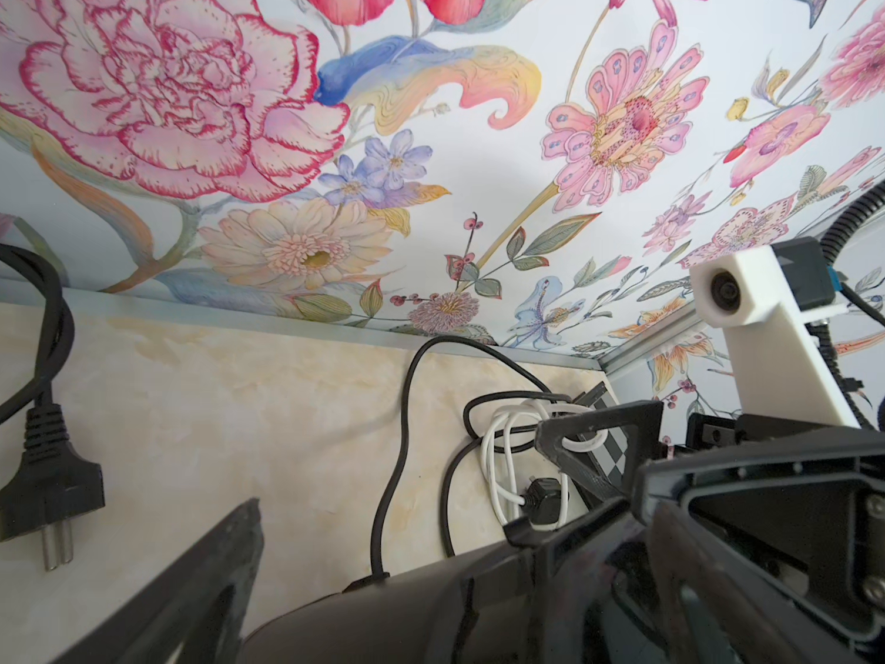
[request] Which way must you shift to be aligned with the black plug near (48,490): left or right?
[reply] left
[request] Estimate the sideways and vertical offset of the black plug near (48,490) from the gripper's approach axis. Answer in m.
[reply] left: 0.193; down: 0.070
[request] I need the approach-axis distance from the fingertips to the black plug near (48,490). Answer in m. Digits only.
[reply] 0.066
